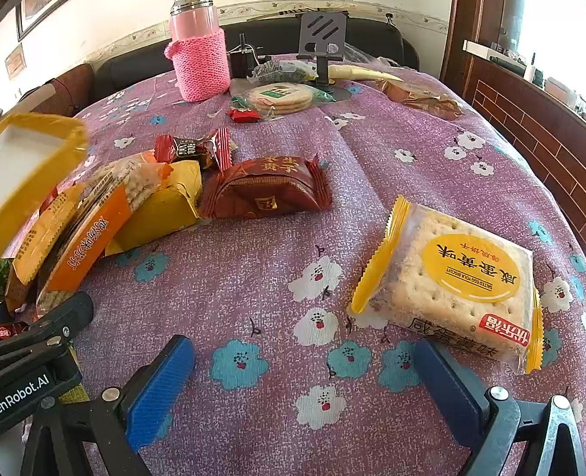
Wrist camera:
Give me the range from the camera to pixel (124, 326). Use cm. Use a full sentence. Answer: From the viewpoint of this photo, pixel (124, 326) is 11.6cm away.
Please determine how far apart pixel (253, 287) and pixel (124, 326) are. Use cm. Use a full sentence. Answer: Pixel (124, 326) lies at a distance from pixel (253, 287) of about 7.6cm.
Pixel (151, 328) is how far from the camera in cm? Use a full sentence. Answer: The photo places pixel (151, 328) at a depth of 11.6cm.
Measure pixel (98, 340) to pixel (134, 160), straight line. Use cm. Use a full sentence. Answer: The 3D distance between pixel (98, 340) and pixel (134, 160) comes to 10.5cm.
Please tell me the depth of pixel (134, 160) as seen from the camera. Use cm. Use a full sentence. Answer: Pixel (134, 160) is at a depth of 13.2cm.
